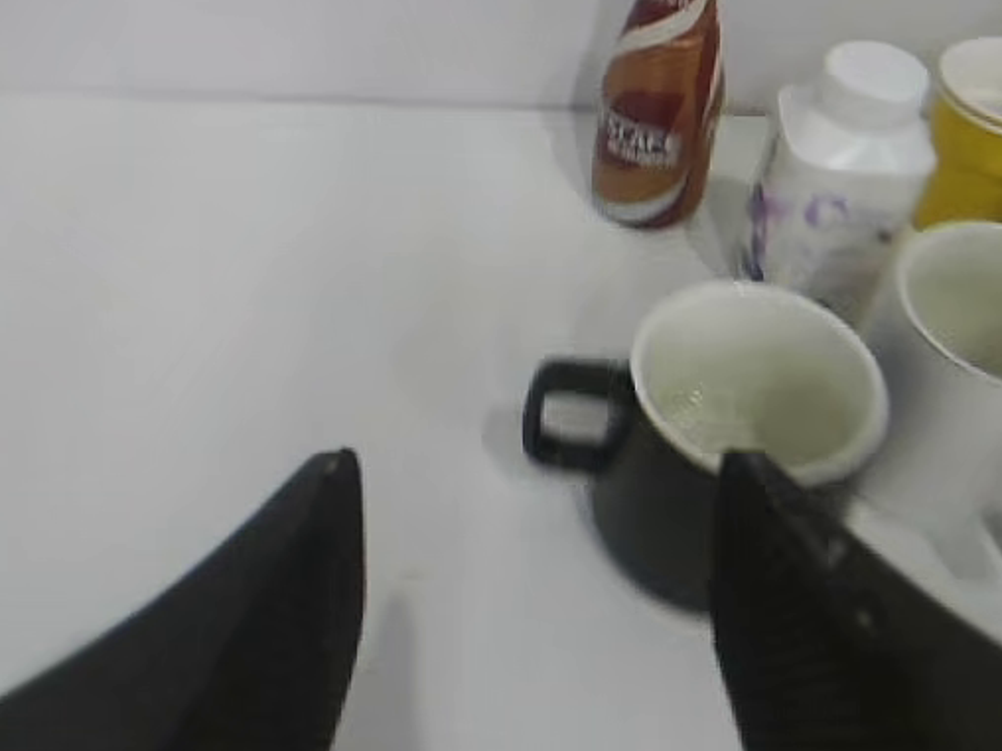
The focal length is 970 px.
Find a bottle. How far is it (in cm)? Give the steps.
Location: (663, 77)
Opposite edges: (617, 47), (721, 59)
Size in pixels = sqrt((721 - 617)^2 + (59 - 47)^2) = 105 px
Real size ≈ 4.5 cm
Depth = focal length * real size / size in pixels = 970 * 4.5 / 105 = 41.6 cm
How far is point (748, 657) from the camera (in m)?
0.103
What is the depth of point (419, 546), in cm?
35.4
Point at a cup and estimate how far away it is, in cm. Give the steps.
Location: (742, 365)
Opposite edges: (592, 516), (818, 305)
Size in pixels = sqrt((818 - 592)^2 + (516 - 305)^2) = 309 px
Real size ≈ 11.1 cm
Depth = focal length * real size / size in pixels = 970 * 11.1 / 309 = 34.8 cm
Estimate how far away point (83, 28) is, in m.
0.519
